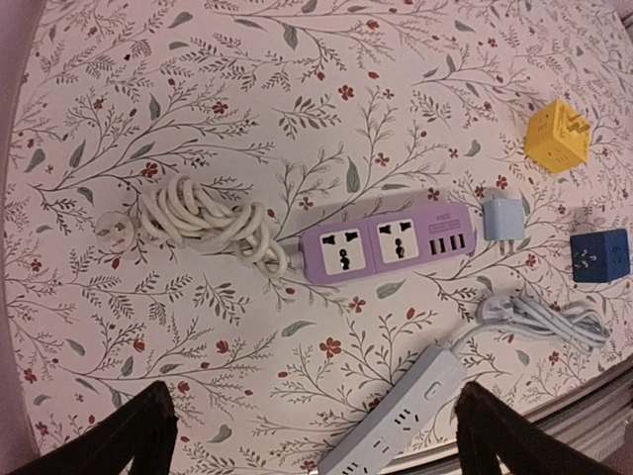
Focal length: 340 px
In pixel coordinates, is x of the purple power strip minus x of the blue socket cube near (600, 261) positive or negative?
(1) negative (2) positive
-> 1
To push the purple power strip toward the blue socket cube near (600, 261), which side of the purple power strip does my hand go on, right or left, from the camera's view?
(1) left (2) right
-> 1
